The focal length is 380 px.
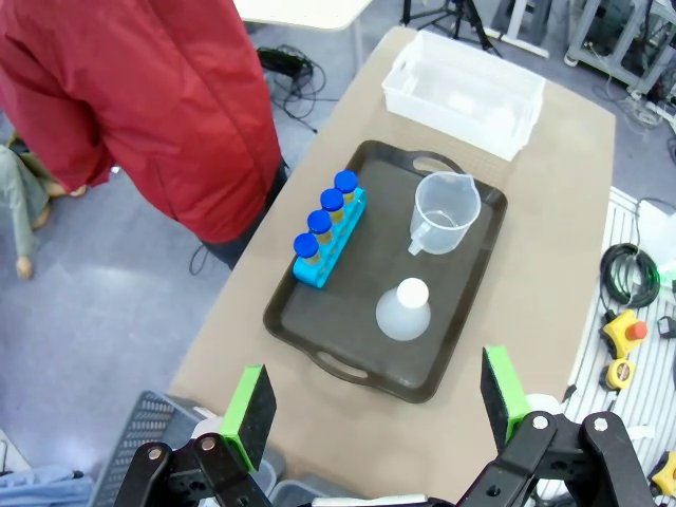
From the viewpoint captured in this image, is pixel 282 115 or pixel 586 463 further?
pixel 282 115

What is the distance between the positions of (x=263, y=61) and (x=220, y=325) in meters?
1.778

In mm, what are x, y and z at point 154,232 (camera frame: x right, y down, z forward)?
(-907, -128, 1715)

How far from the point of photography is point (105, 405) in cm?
143.7

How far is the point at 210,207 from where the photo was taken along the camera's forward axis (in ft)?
2.430

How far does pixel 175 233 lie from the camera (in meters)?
1.702

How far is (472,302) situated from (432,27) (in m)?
2.039

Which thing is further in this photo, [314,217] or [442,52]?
[442,52]

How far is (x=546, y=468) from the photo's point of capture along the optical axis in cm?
8.2

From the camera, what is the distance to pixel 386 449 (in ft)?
1.737

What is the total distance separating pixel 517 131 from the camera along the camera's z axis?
2.273ft

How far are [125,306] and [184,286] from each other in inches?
13.06

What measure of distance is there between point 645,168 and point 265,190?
2120 mm

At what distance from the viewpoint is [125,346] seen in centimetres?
152.6

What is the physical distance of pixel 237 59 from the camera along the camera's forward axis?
22.41 inches

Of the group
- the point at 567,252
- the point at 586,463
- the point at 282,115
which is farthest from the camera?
the point at 282,115

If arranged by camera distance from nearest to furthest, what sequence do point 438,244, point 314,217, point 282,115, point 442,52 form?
point 314,217 → point 438,244 → point 442,52 → point 282,115

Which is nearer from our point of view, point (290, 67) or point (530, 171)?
point (530, 171)

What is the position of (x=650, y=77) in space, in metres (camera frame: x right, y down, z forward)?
(1.931, -1.137, 1.628)

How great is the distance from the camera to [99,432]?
1.393m

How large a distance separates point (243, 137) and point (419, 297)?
440 millimetres

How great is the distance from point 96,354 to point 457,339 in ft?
5.517

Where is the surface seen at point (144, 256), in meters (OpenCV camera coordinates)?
(-0.946, -0.015, 1.677)
